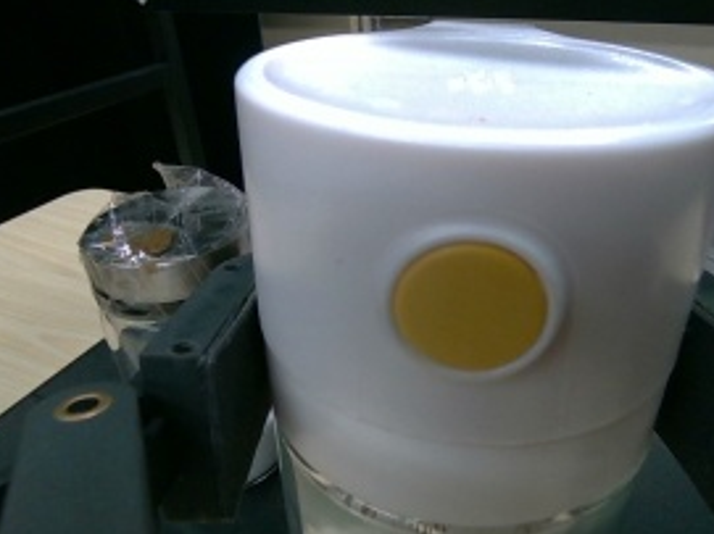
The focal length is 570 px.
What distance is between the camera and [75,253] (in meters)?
0.426

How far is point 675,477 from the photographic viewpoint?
8.40 inches

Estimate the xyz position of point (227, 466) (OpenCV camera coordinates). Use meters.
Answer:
(-0.014, 0.023, 0.067)

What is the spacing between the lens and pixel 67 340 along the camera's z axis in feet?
1.111

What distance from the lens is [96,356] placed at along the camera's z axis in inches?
11.99

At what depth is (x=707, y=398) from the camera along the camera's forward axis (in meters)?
0.071

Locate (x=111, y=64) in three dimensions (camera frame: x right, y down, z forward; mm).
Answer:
(-506, -422, 1212)

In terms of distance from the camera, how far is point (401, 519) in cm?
6.1

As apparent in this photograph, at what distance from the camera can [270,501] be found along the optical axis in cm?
22.6

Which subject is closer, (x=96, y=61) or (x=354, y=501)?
(x=354, y=501)

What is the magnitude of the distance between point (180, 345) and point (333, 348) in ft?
0.066

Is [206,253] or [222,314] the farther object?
[206,253]

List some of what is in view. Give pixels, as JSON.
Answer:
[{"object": "glass jar", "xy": [475, 330]}]

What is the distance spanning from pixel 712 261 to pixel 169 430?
1718mm

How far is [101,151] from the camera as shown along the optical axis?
110.4 cm

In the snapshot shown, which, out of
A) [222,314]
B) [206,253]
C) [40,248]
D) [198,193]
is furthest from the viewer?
[40,248]

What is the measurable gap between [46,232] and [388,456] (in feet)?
1.540

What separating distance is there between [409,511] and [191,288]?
13.0 cm
